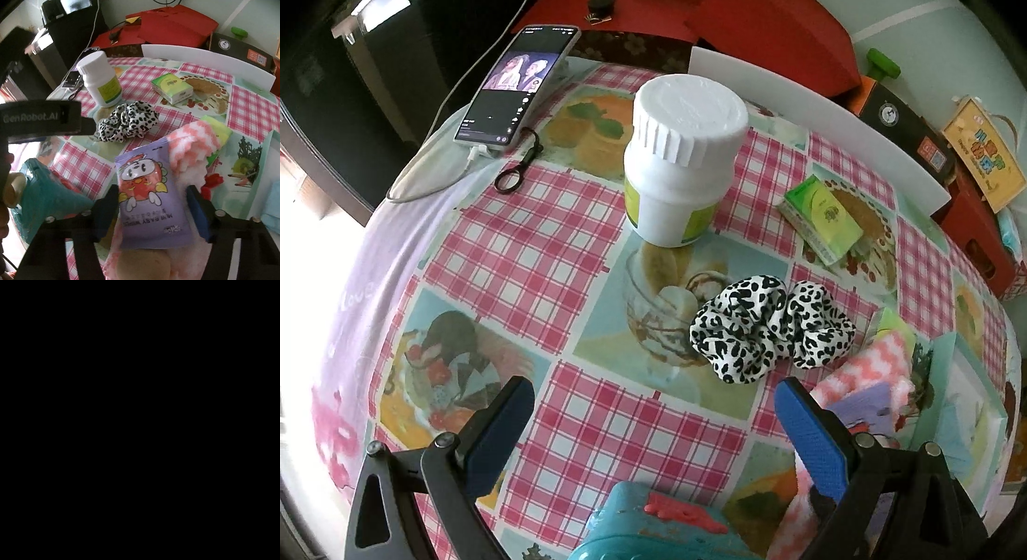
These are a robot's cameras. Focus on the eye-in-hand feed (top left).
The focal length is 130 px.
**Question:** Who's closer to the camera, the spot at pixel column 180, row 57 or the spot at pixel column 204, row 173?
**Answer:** the spot at pixel column 204, row 173

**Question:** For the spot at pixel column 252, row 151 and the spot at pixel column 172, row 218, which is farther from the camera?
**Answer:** the spot at pixel column 252, row 151

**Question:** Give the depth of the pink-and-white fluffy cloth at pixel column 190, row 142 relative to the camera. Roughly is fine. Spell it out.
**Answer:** twelve centimetres

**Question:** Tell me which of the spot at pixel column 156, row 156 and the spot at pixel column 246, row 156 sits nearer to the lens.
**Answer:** the spot at pixel column 156, row 156

